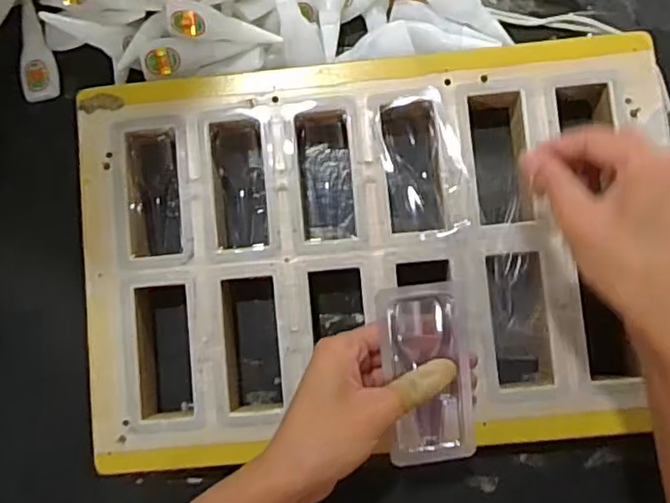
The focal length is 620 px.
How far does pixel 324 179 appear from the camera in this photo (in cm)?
45.9

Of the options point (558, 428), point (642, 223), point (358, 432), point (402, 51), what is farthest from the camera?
point (402, 51)

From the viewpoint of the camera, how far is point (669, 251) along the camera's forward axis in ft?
1.02

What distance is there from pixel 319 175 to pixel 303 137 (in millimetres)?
30

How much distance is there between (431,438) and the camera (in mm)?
379

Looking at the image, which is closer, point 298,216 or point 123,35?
point 298,216

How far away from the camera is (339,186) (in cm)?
45.2

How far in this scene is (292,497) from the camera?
33.7 cm

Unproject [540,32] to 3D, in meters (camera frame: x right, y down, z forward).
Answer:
(0.159, -0.169, 0.483)

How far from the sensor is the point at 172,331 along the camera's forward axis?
481 mm

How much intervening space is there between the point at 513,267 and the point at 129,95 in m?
0.31

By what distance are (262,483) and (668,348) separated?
0.735 ft

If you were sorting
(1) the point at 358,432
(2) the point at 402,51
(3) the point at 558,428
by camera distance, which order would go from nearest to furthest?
(1) the point at 358,432
(3) the point at 558,428
(2) the point at 402,51

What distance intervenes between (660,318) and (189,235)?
300 millimetres

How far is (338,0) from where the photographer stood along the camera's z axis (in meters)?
0.47

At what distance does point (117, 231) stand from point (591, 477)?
1.275 feet

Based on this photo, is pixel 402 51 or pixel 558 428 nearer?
pixel 558 428

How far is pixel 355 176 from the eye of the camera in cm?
44.2

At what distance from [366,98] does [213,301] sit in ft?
0.59

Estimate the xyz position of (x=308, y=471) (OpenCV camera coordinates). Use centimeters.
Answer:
(-1.4, 11.9, 33.3)

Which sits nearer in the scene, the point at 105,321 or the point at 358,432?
the point at 358,432

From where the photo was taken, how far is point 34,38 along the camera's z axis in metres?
0.49

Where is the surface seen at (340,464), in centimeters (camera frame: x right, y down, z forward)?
(0.3, 11.7, 34.0)
